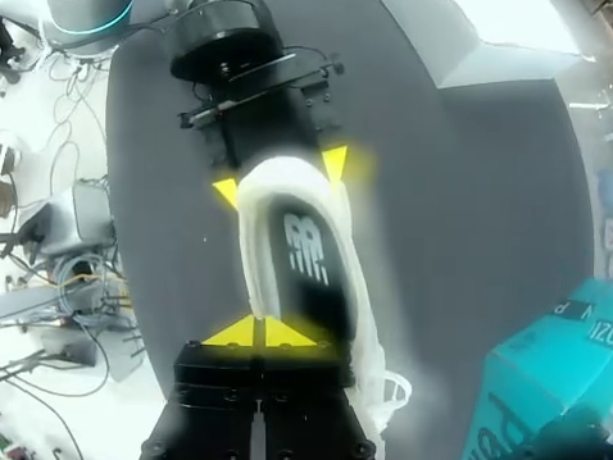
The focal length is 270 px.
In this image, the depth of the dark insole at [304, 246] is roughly 213 mm.
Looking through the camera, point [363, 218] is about 254 mm away.
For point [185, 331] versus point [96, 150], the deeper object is point [96, 150].
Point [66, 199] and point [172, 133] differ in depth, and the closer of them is point [172, 133].
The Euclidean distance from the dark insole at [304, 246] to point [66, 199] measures 957 mm.
